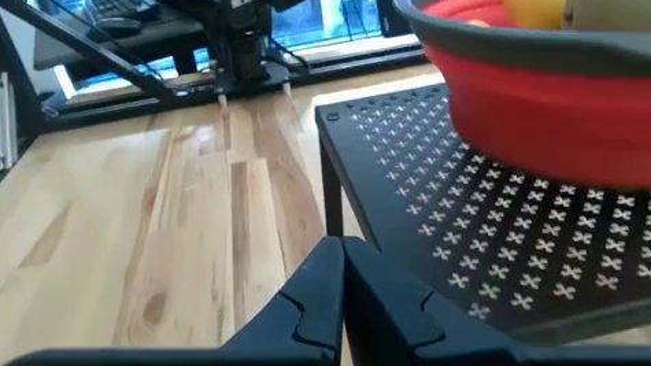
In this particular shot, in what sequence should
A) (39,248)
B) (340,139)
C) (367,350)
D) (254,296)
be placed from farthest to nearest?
(39,248)
(254,296)
(340,139)
(367,350)

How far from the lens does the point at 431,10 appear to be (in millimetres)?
265

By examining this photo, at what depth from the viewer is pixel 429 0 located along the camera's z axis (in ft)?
0.864

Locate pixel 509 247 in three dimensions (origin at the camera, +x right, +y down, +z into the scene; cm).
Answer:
(7.3, 2.6, 18.3)

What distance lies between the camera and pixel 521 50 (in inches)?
6.22

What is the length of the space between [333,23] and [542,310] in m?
3.521

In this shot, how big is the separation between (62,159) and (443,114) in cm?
54.6

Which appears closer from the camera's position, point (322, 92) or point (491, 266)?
point (491, 266)

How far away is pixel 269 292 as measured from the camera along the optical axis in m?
0.358

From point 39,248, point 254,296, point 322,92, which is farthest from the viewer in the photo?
point 322,92

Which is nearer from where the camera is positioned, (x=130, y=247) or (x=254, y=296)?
(x=254, y=296)

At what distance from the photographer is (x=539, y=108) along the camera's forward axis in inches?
6.93

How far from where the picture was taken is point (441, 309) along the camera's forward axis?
7.1 cm

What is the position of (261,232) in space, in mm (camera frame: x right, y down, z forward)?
(-62, 47, 425)

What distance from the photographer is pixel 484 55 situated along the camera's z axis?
17.0 cm

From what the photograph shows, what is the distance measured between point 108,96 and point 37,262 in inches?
17.07

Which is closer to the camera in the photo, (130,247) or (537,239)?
(537,239)

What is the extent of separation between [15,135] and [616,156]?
72.6 cm

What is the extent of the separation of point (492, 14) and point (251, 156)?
0.341 metres

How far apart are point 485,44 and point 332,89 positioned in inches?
22.32

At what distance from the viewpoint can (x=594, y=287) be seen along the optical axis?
16.0cm

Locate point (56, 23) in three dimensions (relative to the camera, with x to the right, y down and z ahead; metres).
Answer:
(-0.403, -0.239, 0.643)

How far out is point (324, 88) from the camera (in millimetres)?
731
